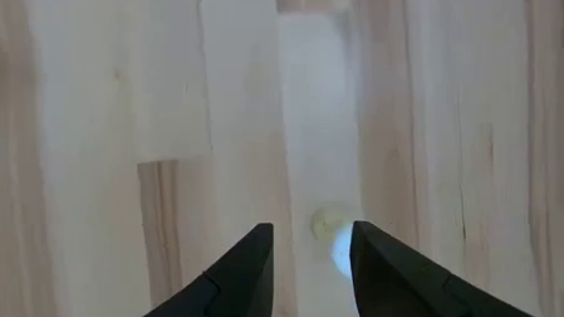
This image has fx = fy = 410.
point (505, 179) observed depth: 25.8 cm
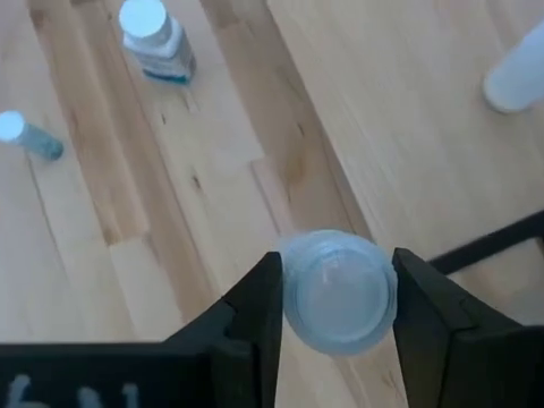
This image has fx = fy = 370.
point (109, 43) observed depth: 40.1 cm
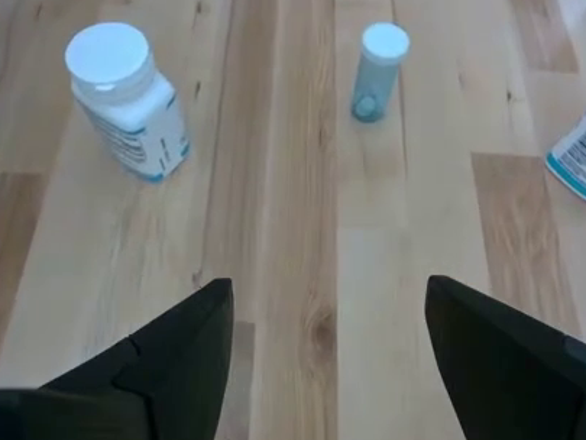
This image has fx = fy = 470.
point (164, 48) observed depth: 32.9 cm
